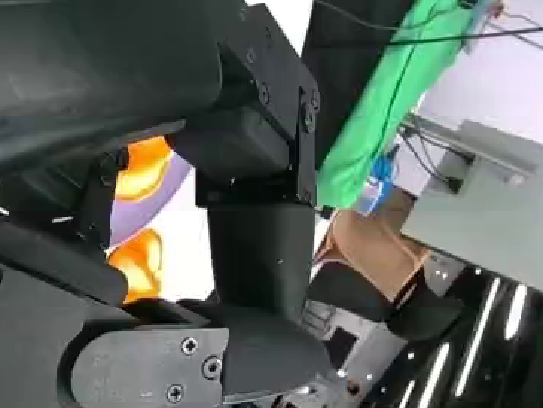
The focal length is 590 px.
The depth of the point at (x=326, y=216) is 108.0 cm.
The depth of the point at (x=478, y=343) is 498.2 cm.
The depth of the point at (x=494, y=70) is 216.7 cm.
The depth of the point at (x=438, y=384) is 521.8 cm.
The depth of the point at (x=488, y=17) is 167.3 cm.
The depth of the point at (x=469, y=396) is 490.8 cm.
